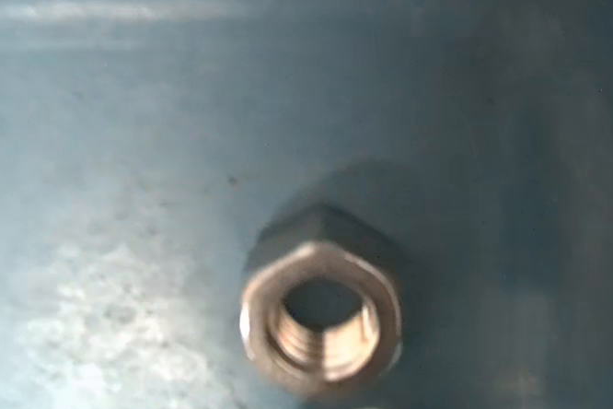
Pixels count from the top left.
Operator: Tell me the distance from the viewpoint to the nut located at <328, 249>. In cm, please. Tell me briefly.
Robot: In this image, the depth of the nut located at <328, 249> is roughly 8.5 cm.
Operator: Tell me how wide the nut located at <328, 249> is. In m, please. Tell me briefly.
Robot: The estimated width of the nut located at <328, 249> is 0.023 m.
